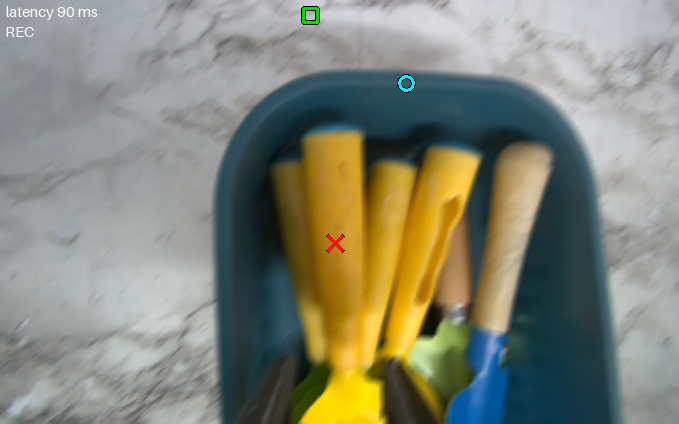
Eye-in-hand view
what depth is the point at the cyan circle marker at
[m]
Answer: Somewhere near 0.110 metres.
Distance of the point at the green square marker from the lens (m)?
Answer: Maybe 0.173 metres.
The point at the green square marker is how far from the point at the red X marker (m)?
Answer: Approximately 0.144 metres.
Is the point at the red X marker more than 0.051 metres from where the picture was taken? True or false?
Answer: true
